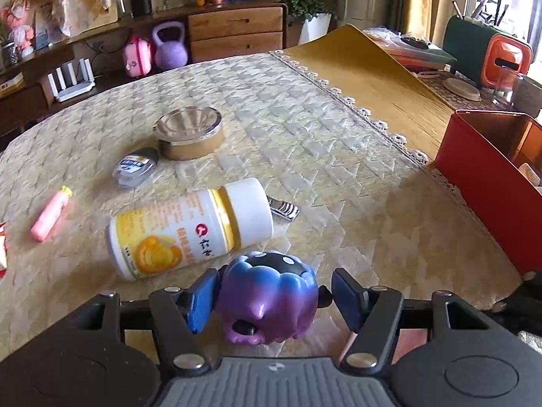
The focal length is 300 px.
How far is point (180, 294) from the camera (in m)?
0.106
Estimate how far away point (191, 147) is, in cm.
27.4
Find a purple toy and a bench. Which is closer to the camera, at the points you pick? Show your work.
Purple toy: at (269, 297), depth ≈ 12.1 cm
Bench: at (317, 145), depth ≈ 29.8 cm
Compare the depths: 12.1 < 29.8
Closer to the camera: purple toy
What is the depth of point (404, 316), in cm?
8.7
